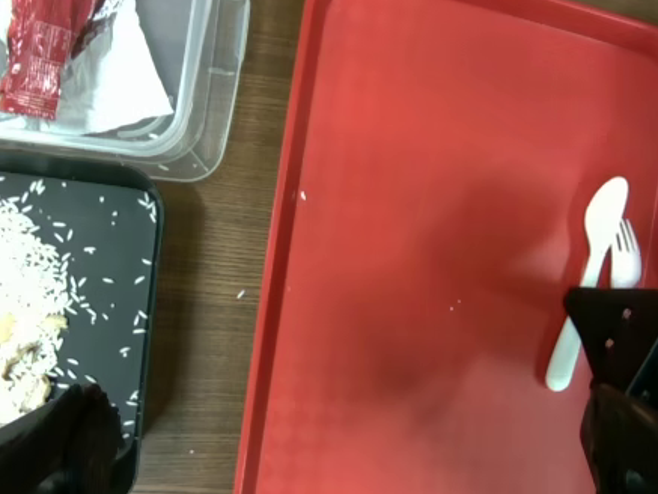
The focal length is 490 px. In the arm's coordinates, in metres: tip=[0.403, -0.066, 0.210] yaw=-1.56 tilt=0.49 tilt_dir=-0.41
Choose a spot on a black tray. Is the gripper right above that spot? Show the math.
Black tray: pixel (124, 267)
Spot straight below the gripper: (275, 289)
Gap right in the image: about -0.088 m
Gap up in the image: about 0.014 m
Image right, in the arm's axes = (cos(yaw), sin(yaw)) = (cos(-1.56), sin(-1.56)) = (0.011, -1.000)
Image up, in the arm's axes = (-sin(yaw), cos(yaw)) = (1.000, 0.011)
Move = gap right * image right + gap up * image up = -0.088 * (0.011, -1.000) + 0.014 * (1.000, 0.011) = (0.013, 0.088) m
New position = tip + move = (0.403, -0.066) + (0.013, 0.088) = (0.416, 0.022) m
Length of the move = sqrt(0.013^2 + 0.088^2) = 0.089 m
Lined up (within 0.02 m)? 0.089 >= 0.02, so no
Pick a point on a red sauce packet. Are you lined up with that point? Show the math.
Red sauce packet: pixel (48, 41)
Spot straight below the gripper: (275, 289)
Gap right in the image: about -0.120 m
Gap up in the image: about 0.133 m
Image right, in the arm's axes = (cos(yaw), sin(yaw)) = (cos(-1.56), sin(-1.56)) = (0.011, -1.000)
Image up, in the arm's axes = (-sin(yaw), cos(yaw)) = (1.000, 0.011)
Move = gap right * image right + gap up * image up = -0.120 * (0.011, -1.000) + 0.133 * (1.000, 0.011) = (0.132, 0.121) m
New position = tip + move = (0.403, -0.066) + (0.132, 0.121) = (0.535, 0.055) m
Length of the move = sqrt(0.132^2 + 0.121^2) = 0.179 m
Lined up (within 0.02 m)? 0.179 >= 0.02, so no
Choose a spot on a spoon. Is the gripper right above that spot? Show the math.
Spoon: pixel (604, 217)
Spot straight below the gripper: (275, 289)
Gap right in the image: about 0.236 m
Gap up in the image: about 0.048 m
Image right, in the arm's axes = (cos(yaw), sin(yaw)) = (cos(-1.56), sin(-1.56)) = (0.011, -1.000)
Image up, in the arm's axes = (-sin(yaw), cos(yaw)) = (1.000, 0.011)
Move = gap right * image right + gap up * image up = 0.236 * (0.011, -1.000) + 0.048 * (1.000, 0.011) = (0.051, -0.235) m
New position = tip + move = (0.403, -0.066) + (0.051, -0.235) = (0.454, -0.301) m
Length of the move = sqrt(0.051^2 + (-0.235)^2) = 0.240 m
Lined up (within 0.02 m)? 0.240 >= 0.02, so no
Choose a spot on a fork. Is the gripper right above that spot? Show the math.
Fork: pixel (628, 244)
Spot straight below the gripper: (275, 289)
Gap right in the image: about 0.253 m
Gap up in the image: about 0.029 m
Image right, in the arm's axes = (cos(yaw), sin(yaw)) = (cos(-1.56), sin(-1.56)) = (0.011, -1.000)
Image up, in the arm's axes = (-sin(yaw), cos(yaw)) = (1.000, 0.011)
Move = gap right * image right + gap up * image up = 0.253 * (0.011, -1.000) + 0.029 * (1.000, 0.011) = (0.032, -0.253) m
New position = tip + move = (0.403, -0.066) + (0.032, -0.253) = (0.435, -0.319) m
Length of the move = sqrt(0.032^2 + (-0.253)^2) = 0.255 m
Lined up (within 0.02 m)? 0.255 >= 0.02, so no
